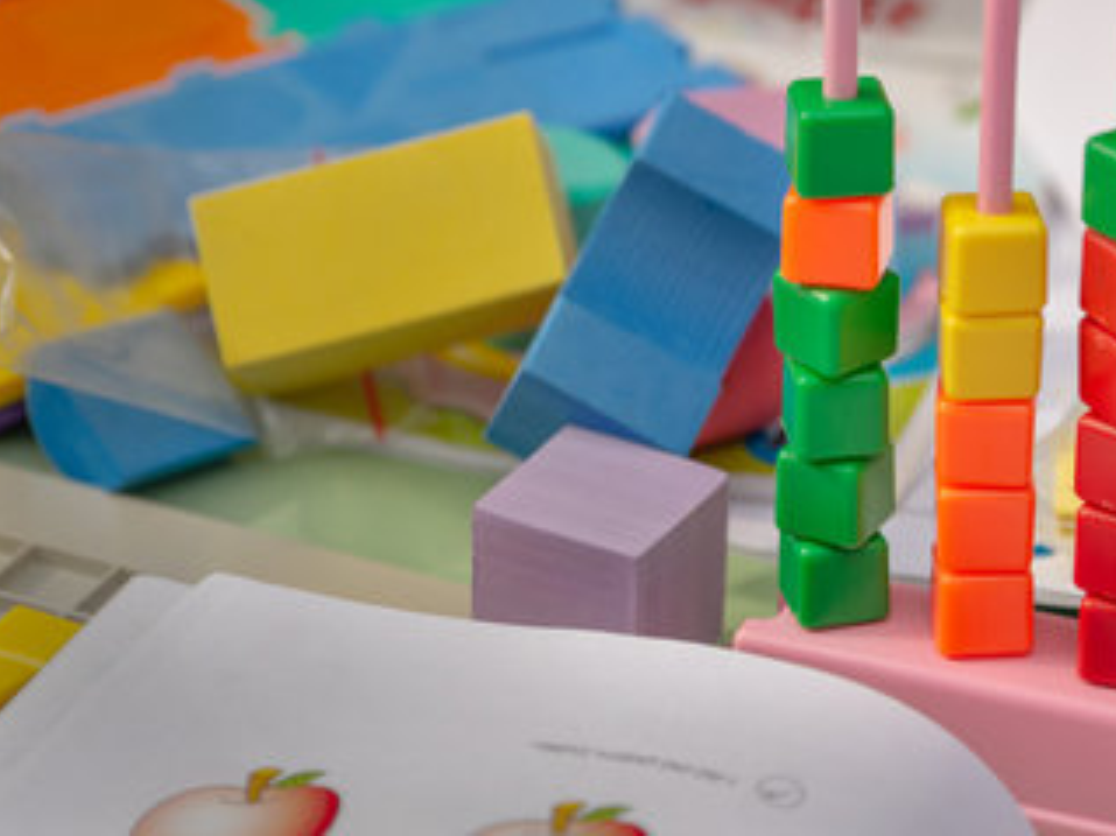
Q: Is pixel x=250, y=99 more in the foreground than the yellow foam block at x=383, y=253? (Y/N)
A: N
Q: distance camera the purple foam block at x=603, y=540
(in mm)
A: 612 mm, roughly.
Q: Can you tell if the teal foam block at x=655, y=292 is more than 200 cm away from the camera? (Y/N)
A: N
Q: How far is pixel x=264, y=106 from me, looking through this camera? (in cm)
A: Pixel x=264, y=106 sits about 80 cm away.
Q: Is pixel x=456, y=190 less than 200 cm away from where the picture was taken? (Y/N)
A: Y
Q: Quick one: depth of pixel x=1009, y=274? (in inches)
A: Estimated at 23 in.
